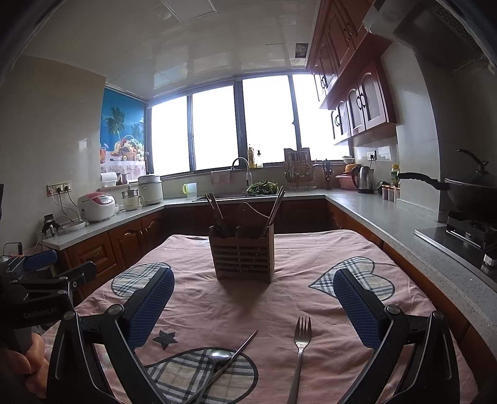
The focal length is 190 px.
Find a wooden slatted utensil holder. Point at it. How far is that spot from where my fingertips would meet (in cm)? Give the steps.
Where the fingertips would meet: pixel (254, 266), depth ~ 12.9 cm
Wooden slatted utensil holder: pixel (239, 255), depth ~ 43.8 cm
Forward = object depth - fingertip depth = 43.8 - 12.9 = 30.9 cm
Right of the fingertips ~ -3.3 cm
Down from the fingertips ~ 6.3 cm
Total distance = sqrt(forward**2 + right**2 + down**2) = sqrt(30.9**2 + (-3.3)**2 + 6.3**2) = 31.7 cm
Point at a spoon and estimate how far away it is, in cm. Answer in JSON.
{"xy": [218, 355], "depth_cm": 22.7}
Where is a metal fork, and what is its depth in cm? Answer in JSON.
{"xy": [303, 336], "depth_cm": 25.5}
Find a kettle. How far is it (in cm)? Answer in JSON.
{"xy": [365, 184], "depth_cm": 136.0}
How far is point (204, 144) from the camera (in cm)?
225.7
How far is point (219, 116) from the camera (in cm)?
215.5
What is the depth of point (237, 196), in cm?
174.7
